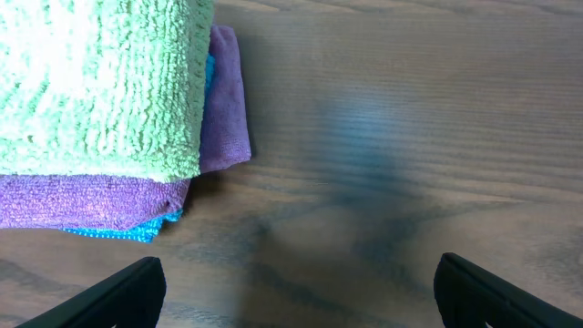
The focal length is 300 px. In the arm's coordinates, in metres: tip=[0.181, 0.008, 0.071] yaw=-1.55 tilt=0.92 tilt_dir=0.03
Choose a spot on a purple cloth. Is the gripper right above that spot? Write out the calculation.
Purple cloth: pixel (57, 201)
Where the gripper would land: (292, 287)
Gap right in the picture ≈ -0.097 m
Gap up in the picture ≈ 0.026 m
Picture right, in the arm's axes = (cos(yaw), sin(yaw)) = (cos(-1.55), sin(-1.55)) = (0.021, -1.000)
Picture up, in the arm's axes = (-sin(yaw), cos(yaw)) = (1.000, 0.021)
Move = gap right · picture right + gap up · picture up = -0.097 · (0.021, -1.000) + 0.026 · (1.000, 0.021) = (0.024, 0.098) m
New position = tip + move = (0.181, 0.008) + (0.024, 0.098) = (0.205, 0.106) m
Distance to move = √(0.024² + 0.098²) = 0.101 m
Lined up (within 0.02 m)? 0.101 ≥ 0.02, so no
